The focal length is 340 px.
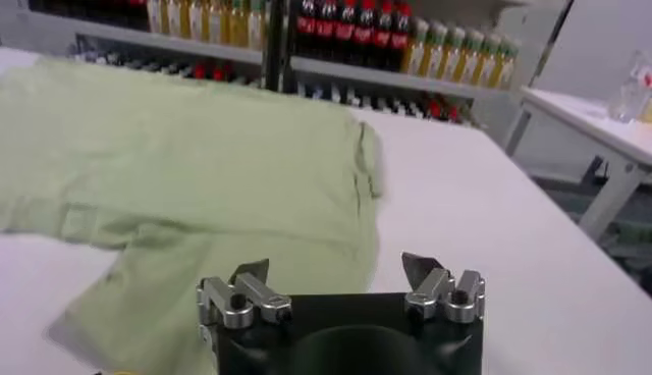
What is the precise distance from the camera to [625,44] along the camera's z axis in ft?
5.953

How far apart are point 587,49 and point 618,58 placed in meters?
0.209

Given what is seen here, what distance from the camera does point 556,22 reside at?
1.164m

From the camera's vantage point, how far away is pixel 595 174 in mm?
2295

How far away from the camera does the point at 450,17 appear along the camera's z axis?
124.2 centimetres

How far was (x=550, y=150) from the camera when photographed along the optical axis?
225.2 centimetres

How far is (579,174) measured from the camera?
2329 millimetres

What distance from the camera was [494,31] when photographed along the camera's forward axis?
124.6cm

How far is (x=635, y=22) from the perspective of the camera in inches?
69.01

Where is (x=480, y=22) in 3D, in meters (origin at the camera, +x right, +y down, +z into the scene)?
(0.569, -0.637, 1.247)

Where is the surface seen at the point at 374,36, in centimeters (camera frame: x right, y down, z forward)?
(16.2, -55.3, 117.9)

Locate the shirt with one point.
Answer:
(194, 163)
